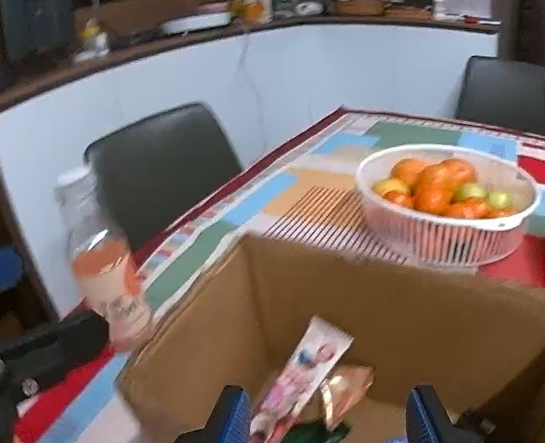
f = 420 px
Looking at pixel column 539, row 300 and pixel column 296, row 192, the one further back is pixel column 296, row 192.
The distance from the camera to pixel column 1, row 72 comes out to 949 mm.
From the viewpoint of this photo, pixel column 391, row 401 is 313 mm away.
